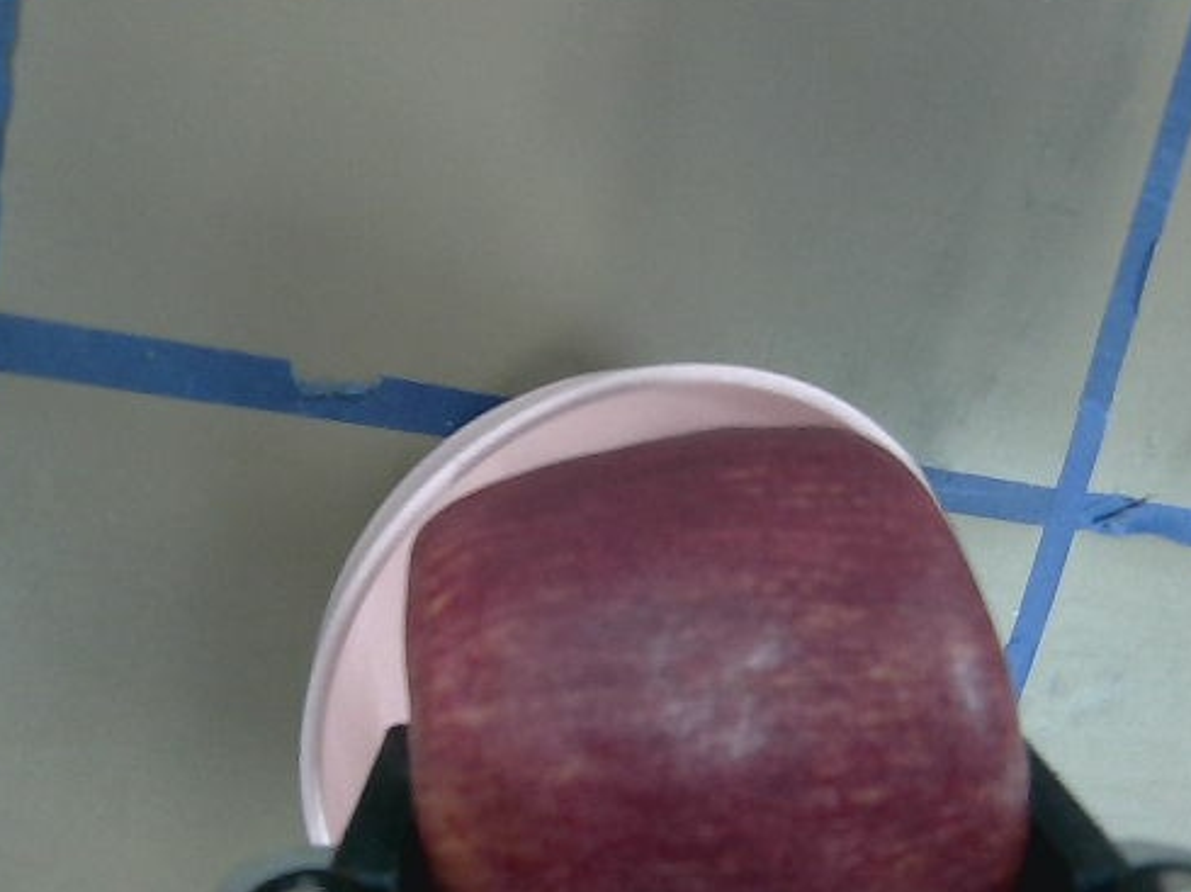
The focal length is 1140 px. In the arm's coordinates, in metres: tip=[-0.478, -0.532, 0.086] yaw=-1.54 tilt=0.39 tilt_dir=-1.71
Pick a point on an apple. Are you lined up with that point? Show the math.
Apple: at (720, 740)
Spot straight below the gripper: (699, 779)
Error right in the picture ≈ -0.012 m
Error up in the picture ≈ 0.023 m
Picture right, in the arm's axes = (cos(yaw), sin(yaw)) = (cos(-1.54), sin(-1.54)) = (0.031, -1.000)
Picture up, in the arm's axes = (-sin(yaw), cos(yaw)) = (1.000, 0.031)
Move = error right * picture right + error up * picture up = -0.012 * (0.031, -1.000) + 0.023 * (1.000, 0.031) = (0.023, 0.013) m
Target = tip + move = (-0.478, -0.532) + (0.023, 0.013) = (-0.455, -0.519) m
Length of the move = sqrt(0.023^2 + 0.013^2) = 0.026 m
Lined up (within 0.02 m)? 0.026 >= 0.02, so no
